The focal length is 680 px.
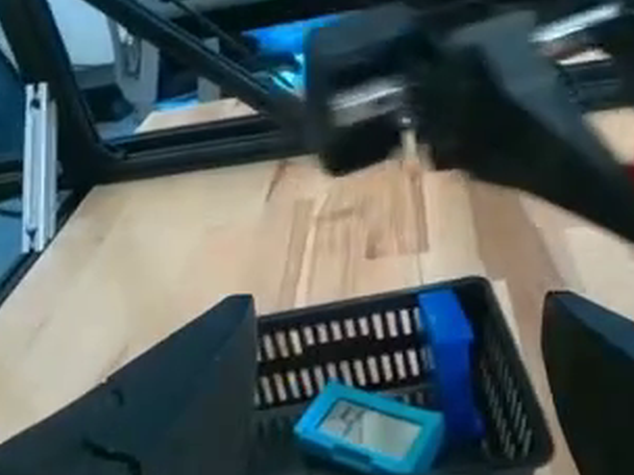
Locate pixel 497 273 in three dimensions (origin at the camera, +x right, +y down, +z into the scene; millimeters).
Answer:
(110, 22, 409)

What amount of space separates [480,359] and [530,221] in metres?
0.163

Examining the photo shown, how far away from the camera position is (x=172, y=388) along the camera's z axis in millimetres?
74

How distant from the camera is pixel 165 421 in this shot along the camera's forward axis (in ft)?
0.221

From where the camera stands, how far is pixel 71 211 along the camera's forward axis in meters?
0.611

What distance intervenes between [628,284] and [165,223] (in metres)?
0.348

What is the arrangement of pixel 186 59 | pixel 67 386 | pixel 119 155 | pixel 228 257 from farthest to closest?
pixel 119 155
pixel 186 59
pixel 228 257
pixel 67 386

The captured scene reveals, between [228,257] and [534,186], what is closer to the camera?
[534,186]

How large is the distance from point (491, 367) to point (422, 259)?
14.5 centimetres

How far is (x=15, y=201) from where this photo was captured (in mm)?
656

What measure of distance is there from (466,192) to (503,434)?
0.792 feet

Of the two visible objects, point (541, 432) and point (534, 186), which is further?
point (541, 432)

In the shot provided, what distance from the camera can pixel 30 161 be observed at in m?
0.583

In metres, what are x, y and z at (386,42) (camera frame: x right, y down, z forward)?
(0.021, -0.058, 0.198)

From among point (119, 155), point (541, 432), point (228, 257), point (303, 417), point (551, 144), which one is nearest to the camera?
point (551, 144)

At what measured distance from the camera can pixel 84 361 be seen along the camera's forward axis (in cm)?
42.5

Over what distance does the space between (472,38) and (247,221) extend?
354mm

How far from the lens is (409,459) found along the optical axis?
0.290 m

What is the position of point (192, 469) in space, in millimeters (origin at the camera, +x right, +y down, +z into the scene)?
(-13, 25, 75)

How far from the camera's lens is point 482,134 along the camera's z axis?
21.1 centimetres

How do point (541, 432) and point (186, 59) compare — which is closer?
point (541, 432)

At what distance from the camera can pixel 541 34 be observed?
0.708 feet
